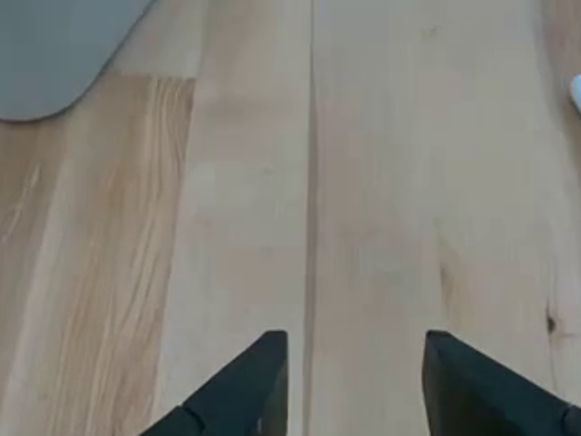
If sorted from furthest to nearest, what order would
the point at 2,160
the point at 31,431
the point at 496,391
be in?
the point at 2,160 > the point at 31,431 > the point at 496,391

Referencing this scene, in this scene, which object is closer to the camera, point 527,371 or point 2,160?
point 527,371

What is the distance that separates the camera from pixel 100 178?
8.17 inches

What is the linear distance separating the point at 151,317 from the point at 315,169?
0.249ft

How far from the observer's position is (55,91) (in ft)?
0.72

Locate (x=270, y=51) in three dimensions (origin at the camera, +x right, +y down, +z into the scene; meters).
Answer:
(-0.008, -0.065, 0.236)

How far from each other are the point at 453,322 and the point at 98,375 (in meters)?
0.11

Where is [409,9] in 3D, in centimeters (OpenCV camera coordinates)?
(5.0, -8.6, 24.7)

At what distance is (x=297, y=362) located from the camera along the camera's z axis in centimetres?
17.3

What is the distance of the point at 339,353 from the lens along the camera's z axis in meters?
0.17

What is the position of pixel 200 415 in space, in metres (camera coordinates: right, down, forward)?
(-0.011, 0.024, 0.071)

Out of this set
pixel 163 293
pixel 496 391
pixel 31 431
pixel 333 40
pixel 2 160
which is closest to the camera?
pixel 496 391

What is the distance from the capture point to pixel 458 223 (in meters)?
0.20

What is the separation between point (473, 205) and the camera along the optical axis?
20.0cm

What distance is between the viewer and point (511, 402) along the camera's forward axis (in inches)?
2.93

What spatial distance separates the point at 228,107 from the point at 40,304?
3.77 inches

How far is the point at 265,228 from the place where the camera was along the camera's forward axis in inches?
7.73

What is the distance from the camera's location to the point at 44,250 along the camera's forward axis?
0.19 metres

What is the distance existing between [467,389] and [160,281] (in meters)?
0.12

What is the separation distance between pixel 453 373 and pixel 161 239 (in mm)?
128

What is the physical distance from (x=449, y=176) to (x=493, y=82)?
0.05 m

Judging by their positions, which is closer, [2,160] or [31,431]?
[31,431]
